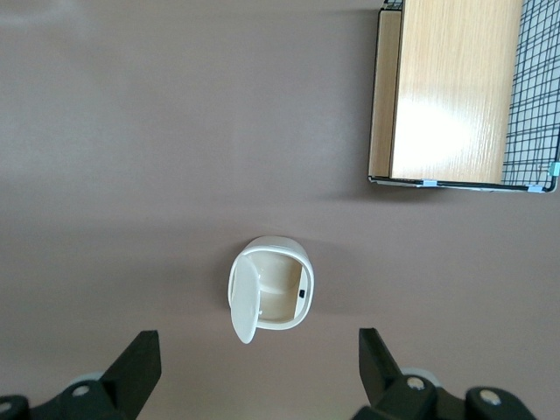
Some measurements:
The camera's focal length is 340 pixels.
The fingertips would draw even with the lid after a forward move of 344 millimeters.
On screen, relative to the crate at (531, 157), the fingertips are lower.
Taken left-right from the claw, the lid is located 49 millimeters to the left.
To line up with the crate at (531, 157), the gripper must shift right.
